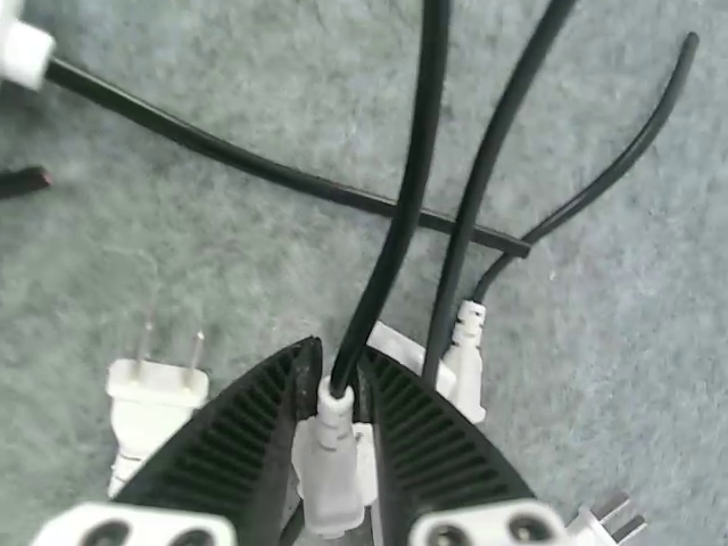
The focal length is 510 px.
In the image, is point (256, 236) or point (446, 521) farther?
point (256, 236)

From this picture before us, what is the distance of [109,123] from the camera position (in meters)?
0.124

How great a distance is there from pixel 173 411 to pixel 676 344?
0.196 meters

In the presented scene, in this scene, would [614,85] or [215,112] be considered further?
[614,85]

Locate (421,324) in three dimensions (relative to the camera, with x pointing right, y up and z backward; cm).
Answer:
(1.5, -1.7, -16.7)

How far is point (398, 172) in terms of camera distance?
15.3cm

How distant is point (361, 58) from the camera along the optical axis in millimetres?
142

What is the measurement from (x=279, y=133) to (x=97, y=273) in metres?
0.058

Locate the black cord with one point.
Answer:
(410, 193)

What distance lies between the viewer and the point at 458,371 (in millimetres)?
168

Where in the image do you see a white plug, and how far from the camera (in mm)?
(328,461), 127 mm

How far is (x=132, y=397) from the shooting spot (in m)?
0.131

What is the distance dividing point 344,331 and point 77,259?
74 millimetres

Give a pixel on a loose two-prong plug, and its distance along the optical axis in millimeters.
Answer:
[157, 398], 134 millimeters

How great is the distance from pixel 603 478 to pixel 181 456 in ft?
0.620

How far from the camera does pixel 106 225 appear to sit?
128 millimetres

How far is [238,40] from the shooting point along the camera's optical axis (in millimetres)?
130

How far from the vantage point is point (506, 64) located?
6.27 inches

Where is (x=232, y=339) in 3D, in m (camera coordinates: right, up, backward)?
(-0.040, -0.019, -0.145)

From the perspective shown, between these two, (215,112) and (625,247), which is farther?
(625,247)
